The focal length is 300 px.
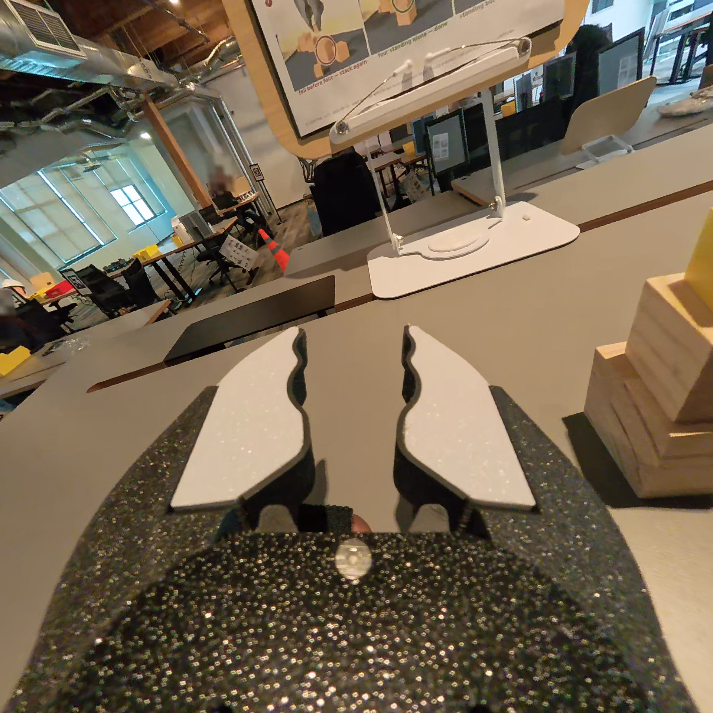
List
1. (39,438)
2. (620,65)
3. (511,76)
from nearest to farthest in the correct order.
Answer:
(511,76), (39,438), (620,65)

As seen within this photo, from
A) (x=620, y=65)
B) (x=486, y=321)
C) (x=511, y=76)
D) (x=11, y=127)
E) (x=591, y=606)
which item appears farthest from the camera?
(x=11, y=127)

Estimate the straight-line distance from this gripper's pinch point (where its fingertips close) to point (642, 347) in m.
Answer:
0.12

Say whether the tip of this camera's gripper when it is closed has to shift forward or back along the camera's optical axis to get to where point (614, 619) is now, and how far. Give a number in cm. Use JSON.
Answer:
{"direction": "back", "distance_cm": 9.7}

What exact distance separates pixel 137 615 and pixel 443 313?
0.28 meters

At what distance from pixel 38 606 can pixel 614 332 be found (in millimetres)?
424

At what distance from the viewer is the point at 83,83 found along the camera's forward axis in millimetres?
4291

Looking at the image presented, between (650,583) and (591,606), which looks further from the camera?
(650,583)

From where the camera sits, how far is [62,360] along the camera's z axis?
2.12 meters

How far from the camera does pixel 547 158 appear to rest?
174.0 cm

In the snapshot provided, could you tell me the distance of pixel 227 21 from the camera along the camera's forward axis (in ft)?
16.09

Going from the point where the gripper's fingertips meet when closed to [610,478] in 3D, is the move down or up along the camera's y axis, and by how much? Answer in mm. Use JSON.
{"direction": "down", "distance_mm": 69}

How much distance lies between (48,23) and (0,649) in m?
4.88

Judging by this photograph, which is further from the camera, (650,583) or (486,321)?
(486,321)

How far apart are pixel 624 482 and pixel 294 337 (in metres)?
0.17

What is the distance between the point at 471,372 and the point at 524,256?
0.886 feet

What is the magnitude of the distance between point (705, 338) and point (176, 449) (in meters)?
0.15

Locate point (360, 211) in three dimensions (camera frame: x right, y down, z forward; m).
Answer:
(0.029, -1.177, 2.435)

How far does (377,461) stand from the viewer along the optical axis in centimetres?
19.2

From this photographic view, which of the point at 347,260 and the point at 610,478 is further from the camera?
the point at 347,260

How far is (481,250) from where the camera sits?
34.8 centimetres

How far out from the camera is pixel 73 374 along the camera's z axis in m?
0.49

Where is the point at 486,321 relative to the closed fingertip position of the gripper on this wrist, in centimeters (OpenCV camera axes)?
(11.2, -2.1, 11.4)

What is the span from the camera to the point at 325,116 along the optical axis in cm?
33.1

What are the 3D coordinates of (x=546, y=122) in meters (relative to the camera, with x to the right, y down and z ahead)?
(1.229, -1.516, 1.940)

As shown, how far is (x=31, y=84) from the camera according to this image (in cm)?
397.7

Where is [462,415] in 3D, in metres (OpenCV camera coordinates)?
(0.030, 0.016, 0.084)
